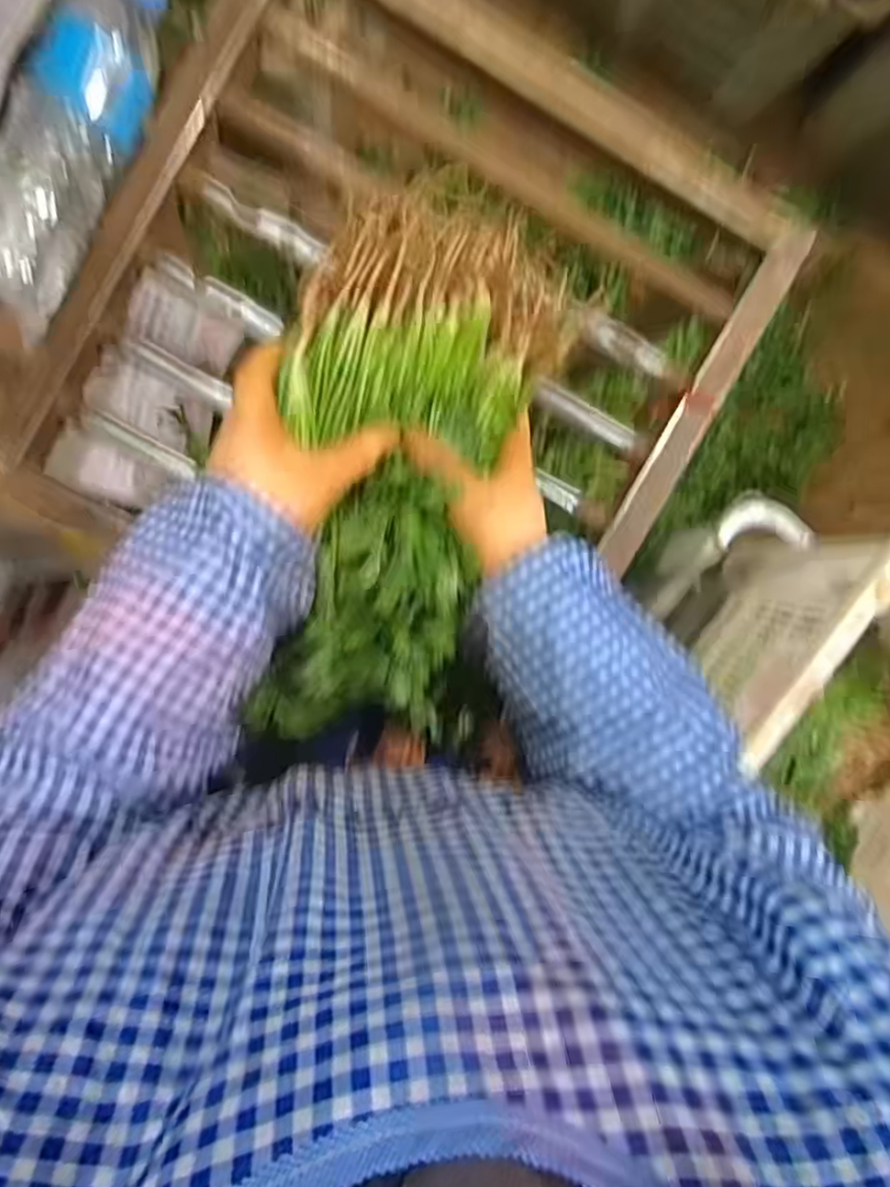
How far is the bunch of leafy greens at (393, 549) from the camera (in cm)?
44.0
